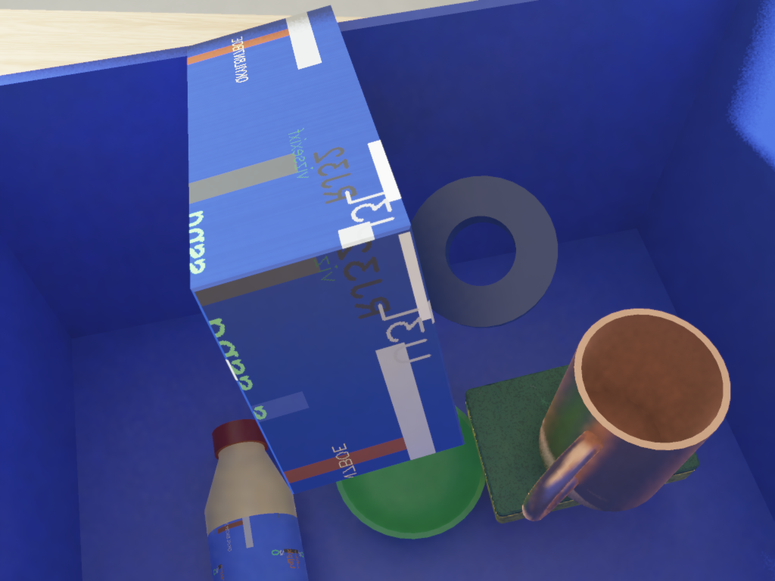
Measured from the camera, the bottle at (250,511) is 0.44 meters away.
Between the box at (309,256) and the mug at (639,397), the lens is nearest to the box.
Between point (580,521) and point (643,4), the one that lies farther from the camera is point (580,521).
